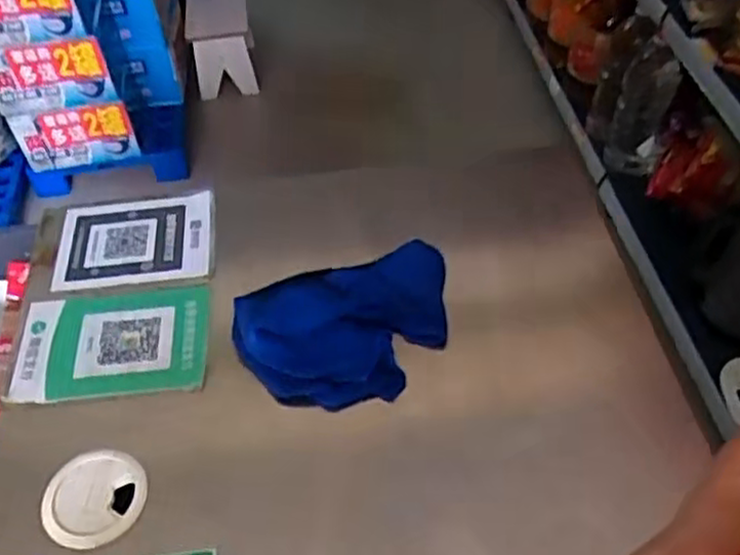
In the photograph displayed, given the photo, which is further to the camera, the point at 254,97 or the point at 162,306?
the point at 254,97

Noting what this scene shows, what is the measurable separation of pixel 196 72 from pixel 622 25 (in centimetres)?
144.2

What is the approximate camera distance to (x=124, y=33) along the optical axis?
6.936ft

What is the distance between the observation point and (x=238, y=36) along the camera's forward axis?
8.068 feet

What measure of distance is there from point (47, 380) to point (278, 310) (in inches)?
7.27

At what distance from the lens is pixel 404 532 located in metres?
0.492

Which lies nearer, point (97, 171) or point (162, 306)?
point (162, 306)

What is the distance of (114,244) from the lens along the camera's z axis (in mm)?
671

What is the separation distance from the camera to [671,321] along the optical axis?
192.8cm

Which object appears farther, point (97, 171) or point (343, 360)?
point (97, 171)

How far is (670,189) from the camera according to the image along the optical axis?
5.183ft

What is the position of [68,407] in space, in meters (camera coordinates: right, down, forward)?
(-0.228, 0.098, 0.568)

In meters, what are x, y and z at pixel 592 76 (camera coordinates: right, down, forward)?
(0.587, -0.531, 1.986)

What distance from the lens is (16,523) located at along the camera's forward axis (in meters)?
0.506

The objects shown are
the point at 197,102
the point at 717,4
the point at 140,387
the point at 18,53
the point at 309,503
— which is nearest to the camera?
the point at 309,503

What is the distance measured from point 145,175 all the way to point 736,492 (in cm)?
198.7

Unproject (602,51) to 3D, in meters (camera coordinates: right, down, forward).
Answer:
(0.590, -0.575, 1.916)

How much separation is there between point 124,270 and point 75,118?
1.478 metres

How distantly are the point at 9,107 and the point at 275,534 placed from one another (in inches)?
67.90

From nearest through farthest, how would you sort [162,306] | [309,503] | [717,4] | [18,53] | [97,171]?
[309,503] < [162,306] < [717,4] < [18,53] < [97,171]

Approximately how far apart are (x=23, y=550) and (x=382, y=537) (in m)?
0.234

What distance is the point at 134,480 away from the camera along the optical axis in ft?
1.713

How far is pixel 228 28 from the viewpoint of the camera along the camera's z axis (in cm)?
243.1
